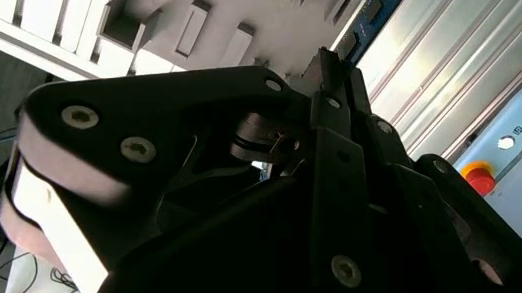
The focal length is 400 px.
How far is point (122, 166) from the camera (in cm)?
7.0
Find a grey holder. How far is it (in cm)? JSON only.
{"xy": [131, 34], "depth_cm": 37.5}
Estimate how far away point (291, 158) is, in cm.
10.8
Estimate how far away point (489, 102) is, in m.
0.432
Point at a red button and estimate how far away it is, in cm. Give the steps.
Pixel: (480, 179)
Edges: (471, 170), (491, 190)
Apparent span = √((491 - 471)² + (190 - 170)²) = 28 px
Physical span ≈ 2.9 cm
Distance = focal length · physical span / apparent span = 400 · 2.9 / 28 = 41.4 cm
